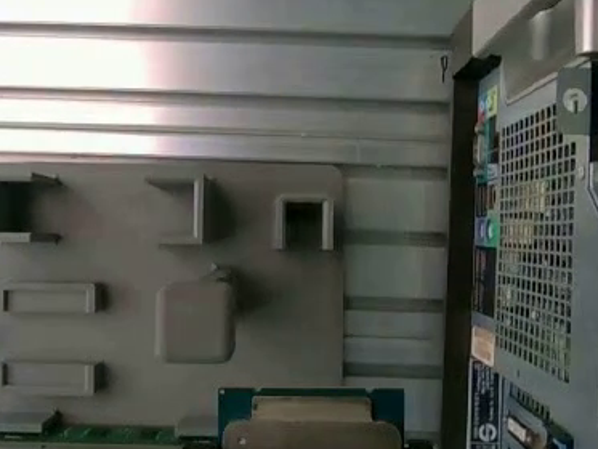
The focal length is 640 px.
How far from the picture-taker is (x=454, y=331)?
0.369m

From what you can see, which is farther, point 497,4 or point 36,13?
point 36,13

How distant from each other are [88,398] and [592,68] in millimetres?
314

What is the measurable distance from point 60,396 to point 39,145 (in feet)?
0.500

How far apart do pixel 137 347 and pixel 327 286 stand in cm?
11.9

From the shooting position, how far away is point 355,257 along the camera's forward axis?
386mm

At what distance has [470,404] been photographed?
369mm

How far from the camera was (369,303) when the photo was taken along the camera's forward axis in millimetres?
387

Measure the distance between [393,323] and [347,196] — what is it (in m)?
0.081

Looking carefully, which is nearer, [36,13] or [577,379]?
[577,379]

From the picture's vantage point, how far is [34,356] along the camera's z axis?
1.218ft

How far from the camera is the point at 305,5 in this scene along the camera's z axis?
38.8cm

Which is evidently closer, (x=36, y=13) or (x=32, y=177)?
(x=32, y=177)

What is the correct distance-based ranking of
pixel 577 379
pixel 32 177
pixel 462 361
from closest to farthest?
1. pixel 577 379
2. pixel 32 177
3. pixel 462 361

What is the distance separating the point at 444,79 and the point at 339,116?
0.223 ft

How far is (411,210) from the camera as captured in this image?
15.25 inches

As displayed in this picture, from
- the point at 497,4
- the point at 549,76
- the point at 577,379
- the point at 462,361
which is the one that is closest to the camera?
the point at 577,379

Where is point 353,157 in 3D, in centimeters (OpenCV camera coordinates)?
(3.3, -4.0, 38.7)

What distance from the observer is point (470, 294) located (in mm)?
369

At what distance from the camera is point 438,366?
1.269 ft

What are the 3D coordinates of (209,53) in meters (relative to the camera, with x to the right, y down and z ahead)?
(-0.055, -0.104, 0.386)

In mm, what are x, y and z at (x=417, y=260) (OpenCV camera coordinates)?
(71, 22, 387)

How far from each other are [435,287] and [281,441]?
0.252m
